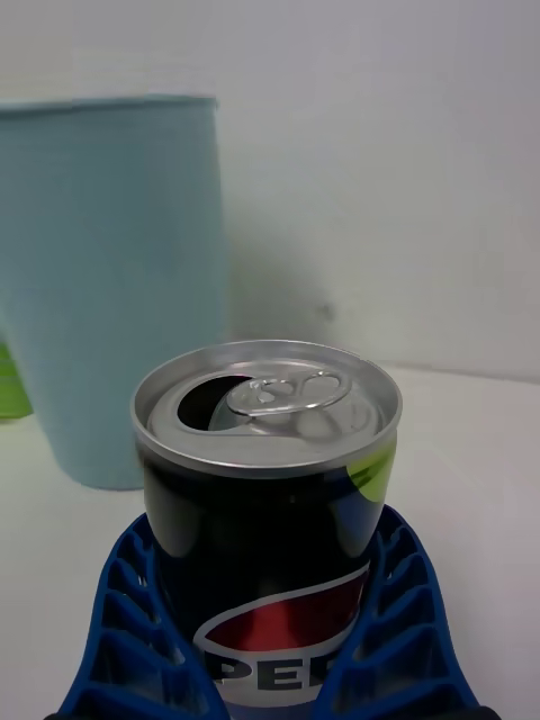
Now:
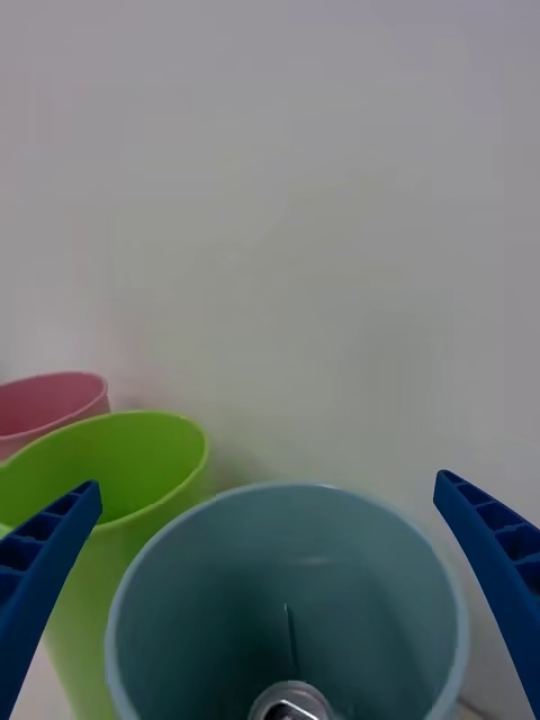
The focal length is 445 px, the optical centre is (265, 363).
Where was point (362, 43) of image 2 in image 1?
out of view
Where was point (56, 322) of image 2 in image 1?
out of view
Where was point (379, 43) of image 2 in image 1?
out of view
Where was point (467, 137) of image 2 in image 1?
out of view
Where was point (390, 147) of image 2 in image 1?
out of view
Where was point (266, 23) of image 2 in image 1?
out of view
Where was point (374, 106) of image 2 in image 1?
out of view
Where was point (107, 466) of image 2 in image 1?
out of view
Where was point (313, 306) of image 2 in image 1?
out of view
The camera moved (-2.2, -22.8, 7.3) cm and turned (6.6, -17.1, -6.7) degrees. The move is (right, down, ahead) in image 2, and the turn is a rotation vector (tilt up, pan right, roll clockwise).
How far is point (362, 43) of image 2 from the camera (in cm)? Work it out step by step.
Same point in image 1: out of view, so can't triangulate
Depth ≈ 24.6 cm
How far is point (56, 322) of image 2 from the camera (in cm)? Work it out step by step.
Same point in image 1: out of view, so can't triangulate
Depth ≈ 58.9 cm
